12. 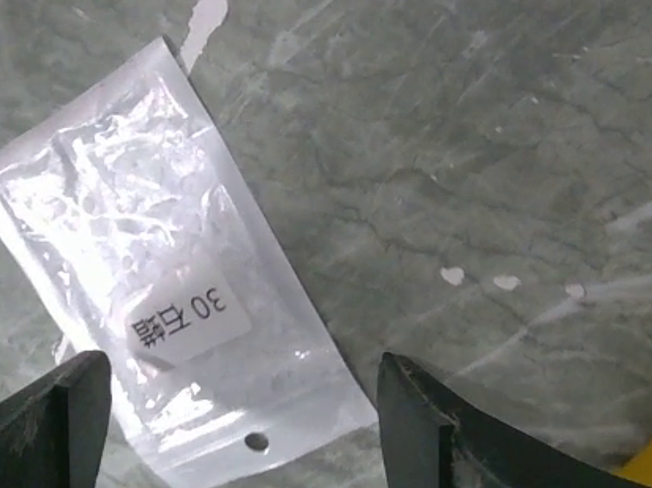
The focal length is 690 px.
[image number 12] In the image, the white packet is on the left.
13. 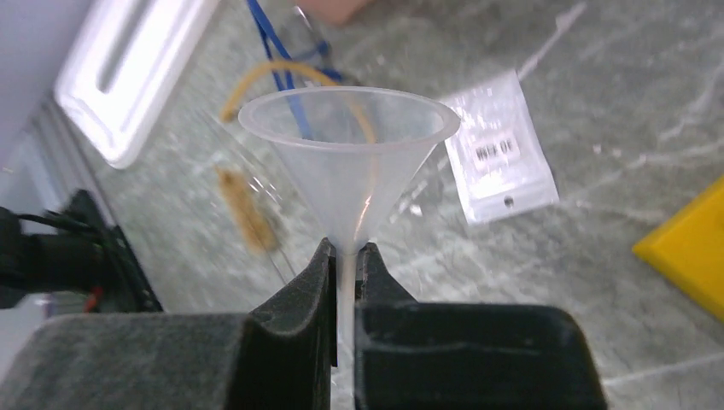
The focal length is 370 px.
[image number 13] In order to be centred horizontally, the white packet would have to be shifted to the left.
